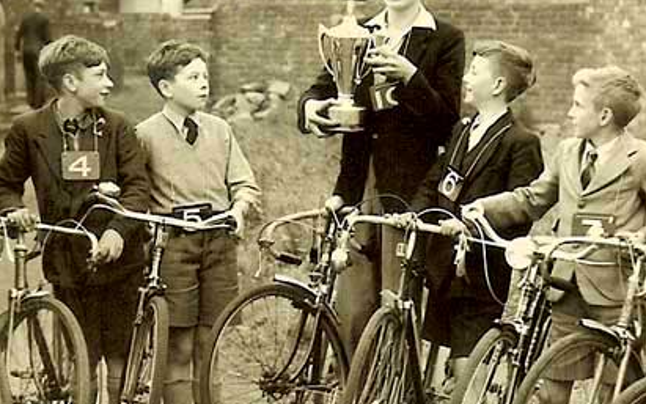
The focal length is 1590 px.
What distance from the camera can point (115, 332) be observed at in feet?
20.9

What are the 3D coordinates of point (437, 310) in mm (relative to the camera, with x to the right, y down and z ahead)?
(443, 419, 6137)

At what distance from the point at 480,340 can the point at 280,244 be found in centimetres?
530

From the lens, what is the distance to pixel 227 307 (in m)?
5.86

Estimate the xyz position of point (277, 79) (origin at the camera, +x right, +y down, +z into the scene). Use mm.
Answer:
(-744, -2001, 26041)

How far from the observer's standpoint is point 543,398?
542 cm

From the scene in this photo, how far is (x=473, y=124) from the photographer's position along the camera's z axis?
607 centimetres

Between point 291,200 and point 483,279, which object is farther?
point 291,200

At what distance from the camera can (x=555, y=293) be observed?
556cm

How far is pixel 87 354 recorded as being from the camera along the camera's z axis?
565cm

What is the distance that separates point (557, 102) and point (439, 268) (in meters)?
17.5

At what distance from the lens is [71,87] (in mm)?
6184

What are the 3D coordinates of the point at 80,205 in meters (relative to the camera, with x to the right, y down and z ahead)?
(-0.94, 0.01, 6.18)

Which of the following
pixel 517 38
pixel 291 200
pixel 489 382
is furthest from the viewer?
pixel 517 38

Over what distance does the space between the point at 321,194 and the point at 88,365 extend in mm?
7606

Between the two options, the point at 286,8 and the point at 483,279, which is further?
the point at 286,8

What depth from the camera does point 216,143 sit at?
641cm

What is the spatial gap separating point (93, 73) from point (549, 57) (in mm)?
17485

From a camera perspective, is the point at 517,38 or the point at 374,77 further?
the point at 517,38

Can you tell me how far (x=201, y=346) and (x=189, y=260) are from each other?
0.38 meters

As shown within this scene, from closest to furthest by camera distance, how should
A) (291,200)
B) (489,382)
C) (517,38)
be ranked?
(489,382) < (291,200) < (517,38)

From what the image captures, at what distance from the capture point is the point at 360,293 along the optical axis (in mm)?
6435

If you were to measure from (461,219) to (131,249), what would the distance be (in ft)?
4.55
